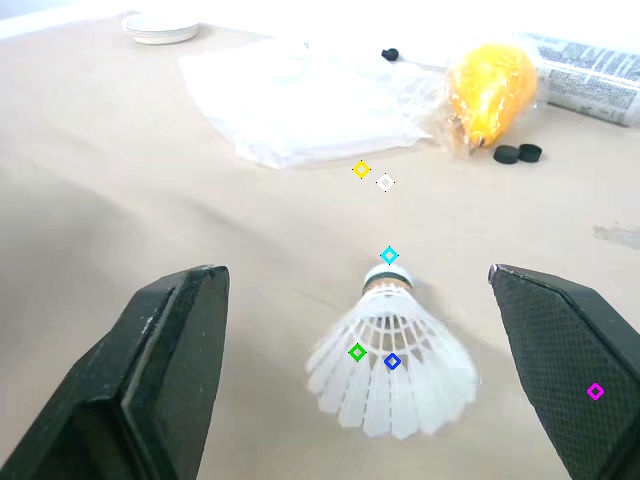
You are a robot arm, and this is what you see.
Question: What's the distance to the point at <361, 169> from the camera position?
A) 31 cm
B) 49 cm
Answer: A)

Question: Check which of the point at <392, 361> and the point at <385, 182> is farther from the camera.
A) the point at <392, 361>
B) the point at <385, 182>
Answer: B)

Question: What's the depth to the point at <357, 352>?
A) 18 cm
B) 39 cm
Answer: A)

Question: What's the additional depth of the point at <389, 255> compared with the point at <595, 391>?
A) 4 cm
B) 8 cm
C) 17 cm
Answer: C)

